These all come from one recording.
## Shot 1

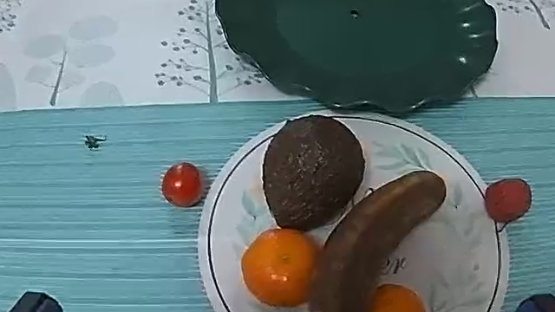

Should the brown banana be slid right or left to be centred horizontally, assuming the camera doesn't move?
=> left
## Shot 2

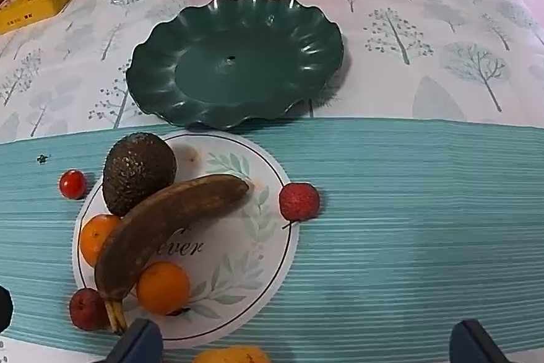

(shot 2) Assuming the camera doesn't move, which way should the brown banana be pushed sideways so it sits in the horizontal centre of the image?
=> right
